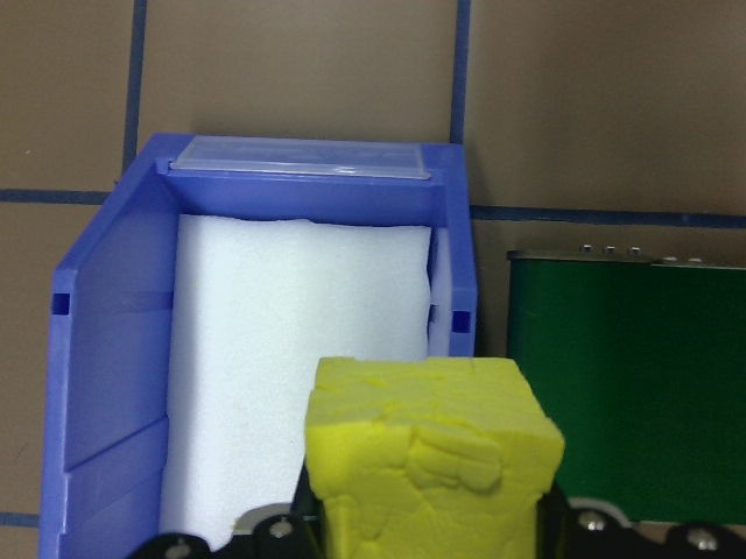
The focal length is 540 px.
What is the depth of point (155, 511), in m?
0.35
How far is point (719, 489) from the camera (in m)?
0.31
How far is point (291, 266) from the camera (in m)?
0.36
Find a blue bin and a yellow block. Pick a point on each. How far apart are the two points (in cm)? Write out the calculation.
Blue bin: pixel (112, 290), depth: about 29.0 cm
Yellow block: pixel (434, 454), depth: about 11.8 cm
Offset in the image plane: about 15.9 cm
Depth offset = 29.0 - 11.8 = 17.2 cm
Straight-line distance = sqrt(offset in the image plane^2 + depth offset^2) = sqrt(15.9^2 + 17.2^2) = 23.4 cm
